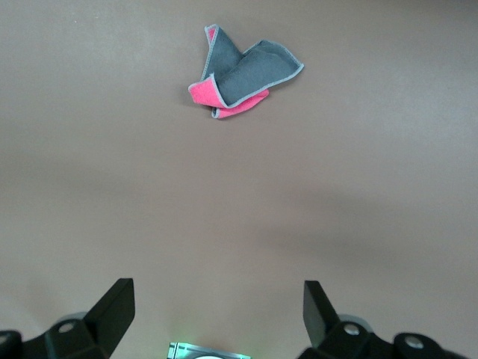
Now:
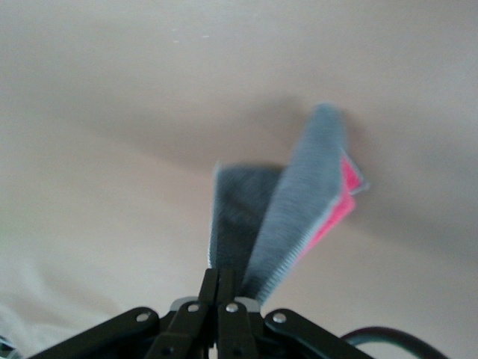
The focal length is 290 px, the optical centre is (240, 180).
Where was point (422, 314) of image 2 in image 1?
[278, 202]
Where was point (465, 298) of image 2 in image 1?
[299, 180]
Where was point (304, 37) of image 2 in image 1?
[162, 15]
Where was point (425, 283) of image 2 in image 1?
[273, 175]
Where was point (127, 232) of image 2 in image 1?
[45, 187]
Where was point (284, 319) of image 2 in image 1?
on the gripper
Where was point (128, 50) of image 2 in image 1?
[38, 30]
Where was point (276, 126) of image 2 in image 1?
[154, 75]
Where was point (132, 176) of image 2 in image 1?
[47, 133]
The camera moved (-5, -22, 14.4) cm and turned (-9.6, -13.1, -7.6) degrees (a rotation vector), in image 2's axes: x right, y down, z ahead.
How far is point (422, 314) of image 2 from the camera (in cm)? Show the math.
In image 1: (278, 202)
Lens distortion: small
Corrected for the turn = (278, 202) rotated by (9.6, 13.1, 7.6) degrees = (349, 163)
Shift in y = 163 - 314 = -151 px
Pixels from centre = 163 - 180 = -17 px
Depth = (focal length × move down - pixels from centre × move ahead) / shift = (290 × (-22) - (-17) × 14.4) / (-151) = (-6380 - (-244.8)) / (-151) = -6135.2 / (-151) = 40.6 cm
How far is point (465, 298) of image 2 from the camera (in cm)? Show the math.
In image 1: (299, 180)
Lens distortion: small
Corrected for the turn = (299, 180) rotated by (9.6, 13.1, 7.6) degrees = (377, 142)
Shift in y = 142 - 298 = -156 px
Pixels from centre = 142 - 180 = -38 px
Depth = (focal length × move down - pixels from centre × move ahead) / shift = (290 × (-22) - (-38) × 14.4) / (-156) = (-6380 - (-547.2)) / (-156) = -5832.8 / (-156) = 37.4 cm
